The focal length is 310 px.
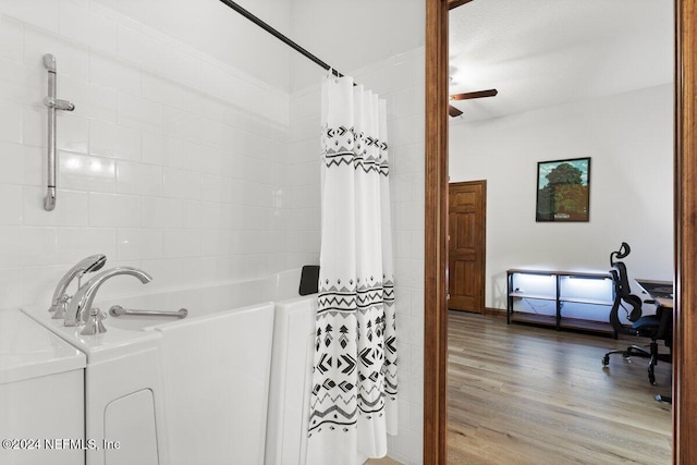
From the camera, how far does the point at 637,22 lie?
2150 mm

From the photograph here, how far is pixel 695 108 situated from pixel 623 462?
5.72 feet

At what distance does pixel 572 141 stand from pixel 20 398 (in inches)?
160

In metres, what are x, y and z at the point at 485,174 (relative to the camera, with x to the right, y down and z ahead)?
(1.77, -0.75, 4.06)

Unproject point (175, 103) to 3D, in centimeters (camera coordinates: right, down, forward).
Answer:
(-98, -73, 178)

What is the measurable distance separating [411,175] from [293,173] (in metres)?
1.04

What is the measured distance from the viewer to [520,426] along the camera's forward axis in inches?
77.0

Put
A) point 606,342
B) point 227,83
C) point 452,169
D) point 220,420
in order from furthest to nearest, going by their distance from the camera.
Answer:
point 452,169, point 606,342, point 227,83, point 220,420

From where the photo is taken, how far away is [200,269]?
1906 mm

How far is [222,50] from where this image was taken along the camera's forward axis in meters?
2.03

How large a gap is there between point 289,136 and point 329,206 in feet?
3.92

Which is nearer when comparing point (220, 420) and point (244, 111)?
point (220, 420)

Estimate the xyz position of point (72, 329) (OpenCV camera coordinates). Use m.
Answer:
(-0.81, 0.28, 0.92)

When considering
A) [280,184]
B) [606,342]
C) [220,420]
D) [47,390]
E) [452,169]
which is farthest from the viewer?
[452,169]

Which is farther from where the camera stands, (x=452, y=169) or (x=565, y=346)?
(x=452, y=169)

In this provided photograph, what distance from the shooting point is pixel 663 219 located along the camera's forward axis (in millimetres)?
1818

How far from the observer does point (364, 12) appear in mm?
1983

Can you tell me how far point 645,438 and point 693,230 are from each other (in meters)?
1.43

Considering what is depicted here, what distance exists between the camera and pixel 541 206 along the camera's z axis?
12.0 feet

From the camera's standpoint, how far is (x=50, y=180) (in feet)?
4.28

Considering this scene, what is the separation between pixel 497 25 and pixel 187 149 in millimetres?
2498

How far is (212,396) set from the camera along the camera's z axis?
1.10m

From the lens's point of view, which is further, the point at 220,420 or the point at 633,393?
the point at 633,393
